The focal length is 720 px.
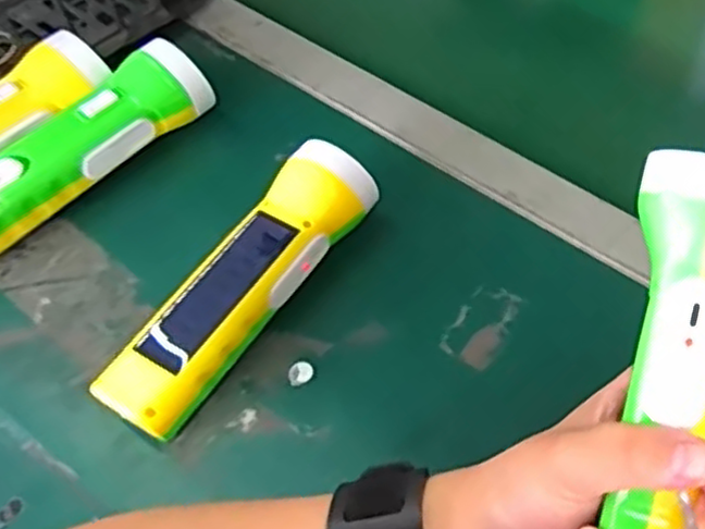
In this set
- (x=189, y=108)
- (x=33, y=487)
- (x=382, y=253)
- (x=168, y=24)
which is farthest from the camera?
(x=168, y=24)

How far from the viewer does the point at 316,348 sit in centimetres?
41.1

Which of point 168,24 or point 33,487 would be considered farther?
point 168,24

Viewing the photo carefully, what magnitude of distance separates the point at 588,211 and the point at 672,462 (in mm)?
244

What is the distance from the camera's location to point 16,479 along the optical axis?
1.297ft

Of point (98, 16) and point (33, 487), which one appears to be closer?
point (33, 487)

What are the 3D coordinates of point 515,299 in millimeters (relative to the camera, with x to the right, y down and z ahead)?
(94, 20, 408)

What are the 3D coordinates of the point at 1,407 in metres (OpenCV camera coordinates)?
(-0.164, 0.068, 0.419)

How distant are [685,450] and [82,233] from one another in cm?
37.6

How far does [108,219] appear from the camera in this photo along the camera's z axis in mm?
480

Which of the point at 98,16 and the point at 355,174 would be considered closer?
the point at 355,174

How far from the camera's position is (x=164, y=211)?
0.478 m

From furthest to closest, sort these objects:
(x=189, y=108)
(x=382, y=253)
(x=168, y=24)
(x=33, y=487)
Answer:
(x=168, y=24), (x=189, y=108), (x=382, y=253), (x=33, y=487)

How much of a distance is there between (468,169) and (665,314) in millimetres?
255

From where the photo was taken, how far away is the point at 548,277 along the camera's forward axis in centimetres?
40.8

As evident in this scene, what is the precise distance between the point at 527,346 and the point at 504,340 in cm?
1.3

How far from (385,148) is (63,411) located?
0.229m

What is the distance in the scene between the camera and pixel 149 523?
31.3 cm

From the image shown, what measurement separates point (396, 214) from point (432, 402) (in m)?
0.122

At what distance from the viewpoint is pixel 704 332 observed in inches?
8.44

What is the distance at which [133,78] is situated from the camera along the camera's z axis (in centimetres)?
48.8

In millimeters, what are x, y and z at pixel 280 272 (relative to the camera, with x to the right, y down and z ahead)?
(-34, 3, 403)

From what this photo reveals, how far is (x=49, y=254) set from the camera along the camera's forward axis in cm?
47.3
